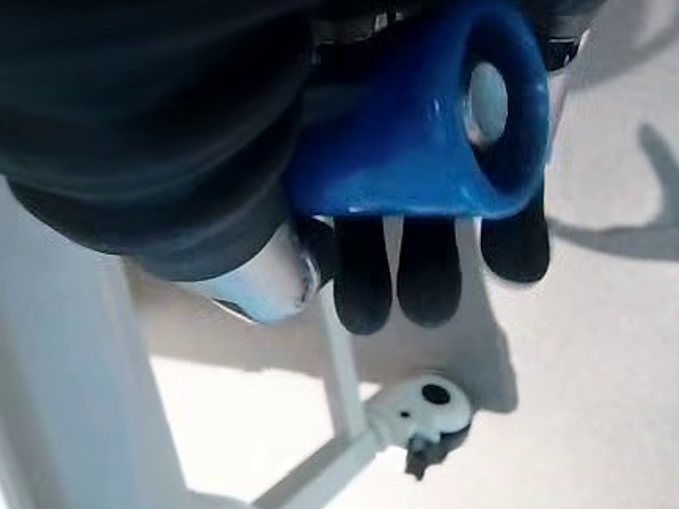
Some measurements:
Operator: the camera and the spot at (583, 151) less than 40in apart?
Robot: yes
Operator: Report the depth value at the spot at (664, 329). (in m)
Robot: I'd say 0.51m.
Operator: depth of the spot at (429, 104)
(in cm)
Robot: That's 7cm.
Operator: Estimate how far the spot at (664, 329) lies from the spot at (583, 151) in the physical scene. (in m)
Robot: 0.21m or so.
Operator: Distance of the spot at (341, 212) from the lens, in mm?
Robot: Roughly 91mm from the viewpoint.
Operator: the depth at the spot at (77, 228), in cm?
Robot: 7cm or so.
